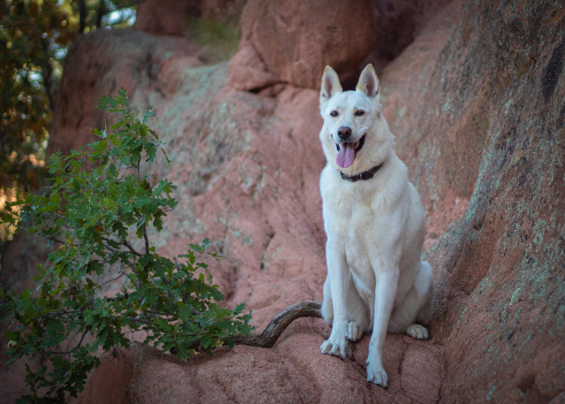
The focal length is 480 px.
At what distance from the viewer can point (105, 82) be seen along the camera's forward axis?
8.80 m

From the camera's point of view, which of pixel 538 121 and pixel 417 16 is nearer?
pixel 538 121

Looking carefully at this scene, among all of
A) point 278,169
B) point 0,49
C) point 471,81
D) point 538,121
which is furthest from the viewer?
point 0,49

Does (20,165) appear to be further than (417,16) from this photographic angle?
Yes

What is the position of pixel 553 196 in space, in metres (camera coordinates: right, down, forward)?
(1.67, -0.03, 2.98)

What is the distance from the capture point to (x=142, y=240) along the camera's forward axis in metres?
6.80

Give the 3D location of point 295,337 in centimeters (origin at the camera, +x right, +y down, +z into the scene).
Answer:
(11, 113, 405)

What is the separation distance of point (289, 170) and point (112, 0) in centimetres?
635

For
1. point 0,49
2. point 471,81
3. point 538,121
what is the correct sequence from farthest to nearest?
point 0,49
point 471,81
point 538,121

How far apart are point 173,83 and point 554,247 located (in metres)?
7.09

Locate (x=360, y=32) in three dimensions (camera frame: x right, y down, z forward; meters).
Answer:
(1.13, -2.46, 7.01)

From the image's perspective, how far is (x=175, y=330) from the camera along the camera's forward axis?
11.7 feet

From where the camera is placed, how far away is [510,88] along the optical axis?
170 inches

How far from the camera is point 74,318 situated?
12.8 ft

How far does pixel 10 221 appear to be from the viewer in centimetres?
359

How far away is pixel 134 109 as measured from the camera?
8703 mm

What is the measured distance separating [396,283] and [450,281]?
85cm

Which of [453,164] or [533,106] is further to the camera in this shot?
[453,164]

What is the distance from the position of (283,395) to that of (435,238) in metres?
2.85

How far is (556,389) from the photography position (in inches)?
90.4

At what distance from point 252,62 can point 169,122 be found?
67.7 inches

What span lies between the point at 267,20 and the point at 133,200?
482 cm

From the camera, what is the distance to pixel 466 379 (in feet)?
10.1
